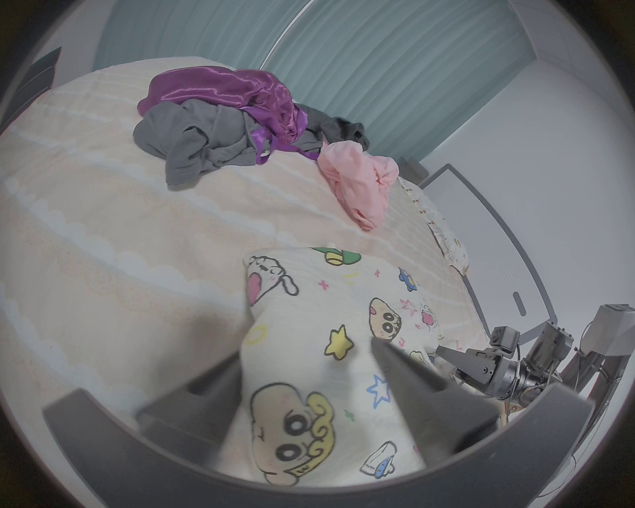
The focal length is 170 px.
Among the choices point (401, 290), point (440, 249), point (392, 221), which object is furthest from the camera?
point (440, 249)

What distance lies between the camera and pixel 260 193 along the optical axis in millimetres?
188

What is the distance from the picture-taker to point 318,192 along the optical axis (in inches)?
11.02

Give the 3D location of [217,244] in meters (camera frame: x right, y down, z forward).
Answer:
(-0.079, -0.008, 0.125)

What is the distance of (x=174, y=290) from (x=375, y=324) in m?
0.15

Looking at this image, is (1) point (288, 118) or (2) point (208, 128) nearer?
(2) point (208, 128)

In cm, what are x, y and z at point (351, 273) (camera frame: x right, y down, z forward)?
(3.1, 1.7, 15.1)

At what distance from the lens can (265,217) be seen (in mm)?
173

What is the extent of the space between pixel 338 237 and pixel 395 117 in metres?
1.60

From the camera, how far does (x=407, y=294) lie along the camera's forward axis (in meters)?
0.20

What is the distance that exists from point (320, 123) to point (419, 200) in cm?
93.0

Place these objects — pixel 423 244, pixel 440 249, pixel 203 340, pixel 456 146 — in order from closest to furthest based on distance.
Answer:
pixel 203 340, pixel 423 244, pixel 440 249, pixel 456 146

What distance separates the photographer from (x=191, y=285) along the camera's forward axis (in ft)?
0.32

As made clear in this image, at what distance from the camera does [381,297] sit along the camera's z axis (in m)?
0.16

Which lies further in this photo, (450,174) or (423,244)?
(450,174)

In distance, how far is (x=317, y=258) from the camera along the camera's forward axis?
0.475 ft

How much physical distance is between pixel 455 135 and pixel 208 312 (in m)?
2.13

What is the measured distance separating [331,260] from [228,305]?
0.295ft

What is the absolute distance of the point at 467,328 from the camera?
460 mm

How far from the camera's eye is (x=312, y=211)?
234 mm

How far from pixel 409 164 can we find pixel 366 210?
1.67 meters

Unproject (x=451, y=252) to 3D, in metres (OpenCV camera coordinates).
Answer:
(0.685, -0.010, 0.734)
